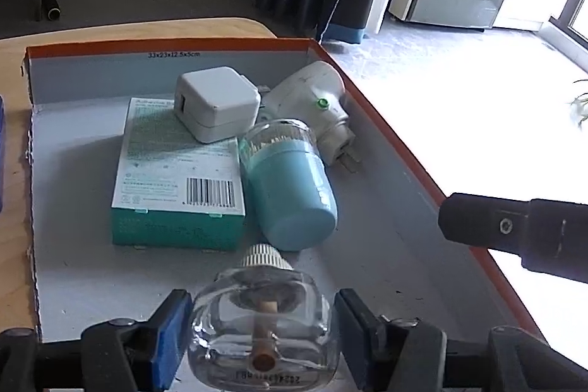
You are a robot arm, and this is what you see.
[request] The pale blue canister is where the orange-rimmed box at x=400, y=148 has to end up. Which way does it move, left or right? Answer in JSON.
[reply] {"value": "left"}
[request] The white cube charger is where the orange-rimmed box at x=400, y=148 has to end up. Which way does it move, left or right? Answer in JSON.
[reply] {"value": "left"}
[request] Getting the pale blue canister to the green-and-white carton at x=179, y=179 means moving it which way on screen, right or left? Answer in JSON.
[reply] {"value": "left"}
[request] Is the white cube charger more than 30 millimetres wide? Answer in JSON.
[reply] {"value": true}
